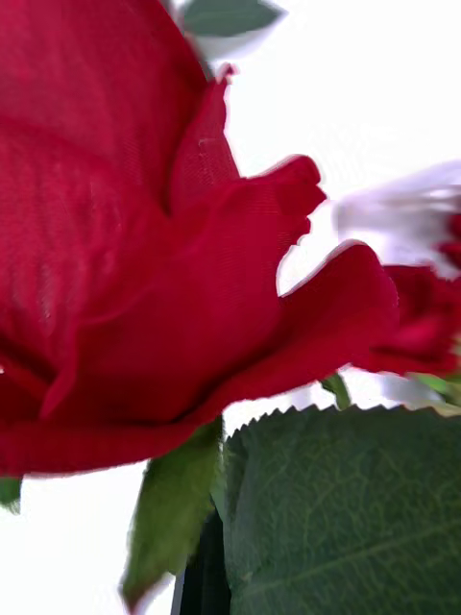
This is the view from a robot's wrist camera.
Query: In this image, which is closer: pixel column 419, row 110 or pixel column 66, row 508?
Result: pixel column 419, row 110
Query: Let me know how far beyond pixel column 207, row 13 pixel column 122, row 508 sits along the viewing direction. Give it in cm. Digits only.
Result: 8.0
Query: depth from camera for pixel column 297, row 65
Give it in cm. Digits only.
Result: 26.0
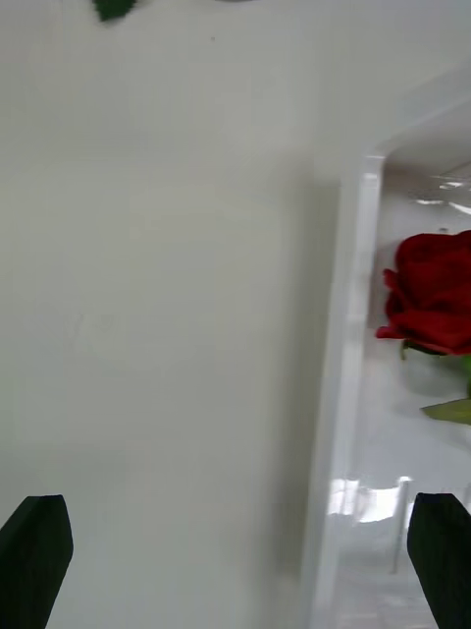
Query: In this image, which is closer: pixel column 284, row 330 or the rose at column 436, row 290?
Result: rose at column 436, row 290
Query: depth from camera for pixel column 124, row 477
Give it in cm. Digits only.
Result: 26.2
